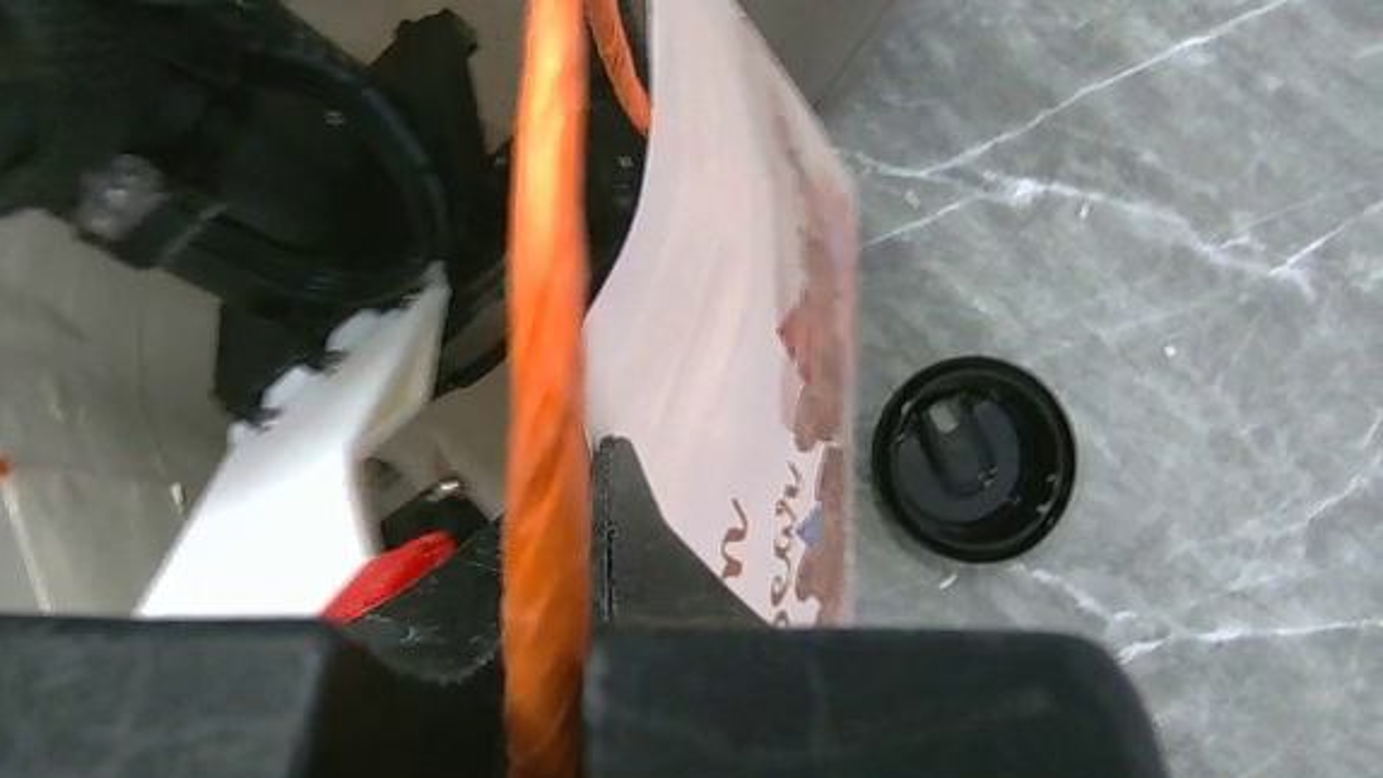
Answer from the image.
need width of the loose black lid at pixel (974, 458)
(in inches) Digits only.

3.6

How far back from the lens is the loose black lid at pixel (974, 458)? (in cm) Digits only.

42.4

